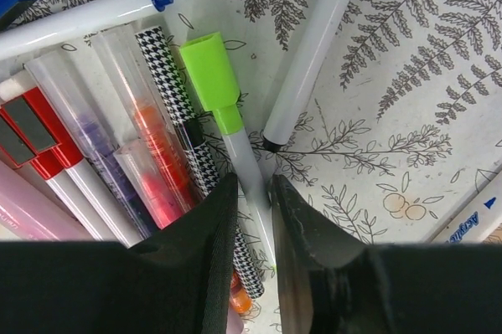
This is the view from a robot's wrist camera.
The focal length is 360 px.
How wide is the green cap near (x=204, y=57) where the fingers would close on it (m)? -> 0.014
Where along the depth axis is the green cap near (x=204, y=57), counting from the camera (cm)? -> 12.0
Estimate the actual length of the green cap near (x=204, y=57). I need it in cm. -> 3.5
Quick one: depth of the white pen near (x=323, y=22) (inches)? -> 4.6
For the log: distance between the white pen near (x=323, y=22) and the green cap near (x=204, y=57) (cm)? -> 4.0
